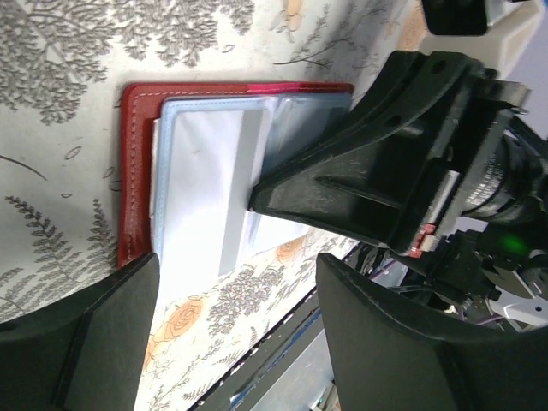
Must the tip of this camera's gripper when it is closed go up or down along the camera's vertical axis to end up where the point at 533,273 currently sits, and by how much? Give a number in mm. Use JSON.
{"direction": "down", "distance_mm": 27}

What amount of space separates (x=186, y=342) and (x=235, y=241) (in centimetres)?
7.6

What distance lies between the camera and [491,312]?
439mm

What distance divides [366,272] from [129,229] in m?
0.40

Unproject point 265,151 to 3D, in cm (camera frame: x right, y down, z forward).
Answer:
(-0.5, -2.6, 17.9)

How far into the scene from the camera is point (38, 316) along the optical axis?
0.08 meters

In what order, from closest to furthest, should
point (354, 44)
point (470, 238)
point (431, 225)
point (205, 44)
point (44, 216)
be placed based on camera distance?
point (44, 216)
point (205, 44)
point (431, 225)
point (354, 44)
point (470, 238)

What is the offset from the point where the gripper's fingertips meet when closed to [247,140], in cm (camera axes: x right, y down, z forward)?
(0.2, -4.9, 1.7)

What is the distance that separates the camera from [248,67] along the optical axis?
0.16m

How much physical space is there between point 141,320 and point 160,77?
0.270 ft

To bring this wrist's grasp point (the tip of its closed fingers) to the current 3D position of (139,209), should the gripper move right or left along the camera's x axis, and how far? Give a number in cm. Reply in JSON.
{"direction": "left", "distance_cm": 3.8}

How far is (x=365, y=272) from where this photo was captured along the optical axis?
1.610 ft

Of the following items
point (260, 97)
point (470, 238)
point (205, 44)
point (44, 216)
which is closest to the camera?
point (44, 216)

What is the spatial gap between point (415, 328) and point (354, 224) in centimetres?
13.4

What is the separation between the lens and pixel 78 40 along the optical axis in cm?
9.7

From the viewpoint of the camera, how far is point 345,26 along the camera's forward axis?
20.1cm

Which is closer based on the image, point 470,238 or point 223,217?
point 223,217

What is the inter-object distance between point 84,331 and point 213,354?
208 mm

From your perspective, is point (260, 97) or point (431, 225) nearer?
point (260, 97)

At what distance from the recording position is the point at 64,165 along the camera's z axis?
10.9 centimetres

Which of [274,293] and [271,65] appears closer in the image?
[271,65]

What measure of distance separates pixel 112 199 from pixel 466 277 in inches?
17.21

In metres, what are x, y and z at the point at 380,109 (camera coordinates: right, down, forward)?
(0.056, -0.051, 0.199)

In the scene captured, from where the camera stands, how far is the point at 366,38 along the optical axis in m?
0.23

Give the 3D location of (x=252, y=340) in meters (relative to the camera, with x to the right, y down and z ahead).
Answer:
(-0.019, 0.117, 0.317)

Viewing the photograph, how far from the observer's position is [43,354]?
59 millimetres

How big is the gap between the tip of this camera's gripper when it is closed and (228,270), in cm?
6.8
